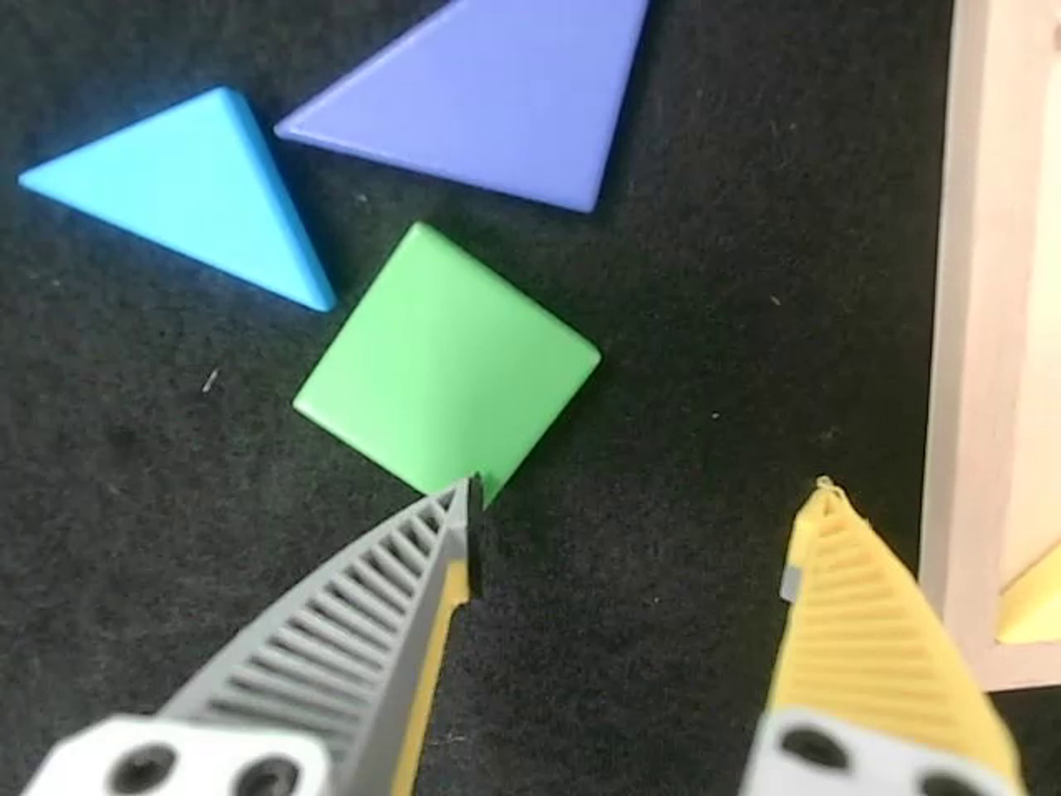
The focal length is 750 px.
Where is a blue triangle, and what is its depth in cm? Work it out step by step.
Pixel: (199, 191)
Opposite edges: (172, 250), (238, 92)
Size in the image = √((238 - 172)² + (250 - 92)²) = 171 px
Physical size ≈ 2.5 cm
Depth = focal length × physical size / size in the image = 750 × 2.5 / 171 = 11.0 cm
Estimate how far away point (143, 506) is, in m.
0.133
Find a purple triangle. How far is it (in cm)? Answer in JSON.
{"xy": [496, 92], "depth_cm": 10.5}
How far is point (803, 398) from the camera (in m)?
0.126
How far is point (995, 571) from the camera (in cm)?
13.1
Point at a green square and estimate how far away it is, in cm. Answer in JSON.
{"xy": [443, 365], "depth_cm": 11.6}
